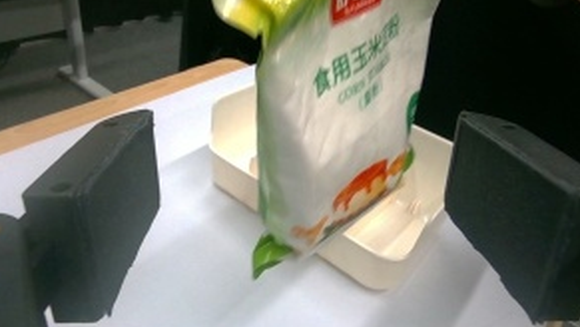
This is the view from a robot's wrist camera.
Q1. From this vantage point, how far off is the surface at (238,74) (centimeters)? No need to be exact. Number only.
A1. 70

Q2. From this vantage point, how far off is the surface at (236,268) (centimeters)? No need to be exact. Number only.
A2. 37

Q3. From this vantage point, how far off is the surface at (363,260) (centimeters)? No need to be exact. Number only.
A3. 35

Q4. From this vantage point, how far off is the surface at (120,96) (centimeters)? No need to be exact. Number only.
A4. 61

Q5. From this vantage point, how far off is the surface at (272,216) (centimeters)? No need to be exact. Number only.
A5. 21

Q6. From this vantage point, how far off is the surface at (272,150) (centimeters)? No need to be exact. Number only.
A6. 18

